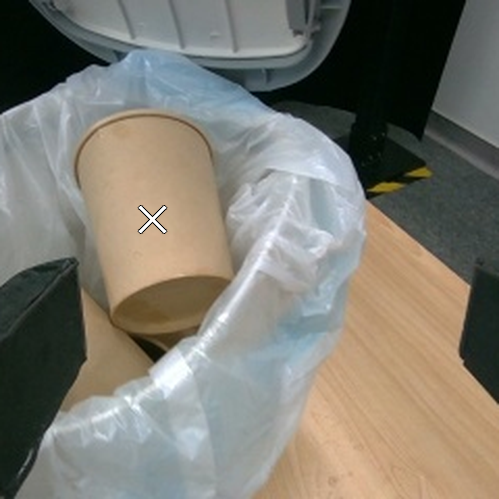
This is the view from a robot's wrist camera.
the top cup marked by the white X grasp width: 54 mm
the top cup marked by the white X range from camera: 178 mm
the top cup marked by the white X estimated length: 96 mm
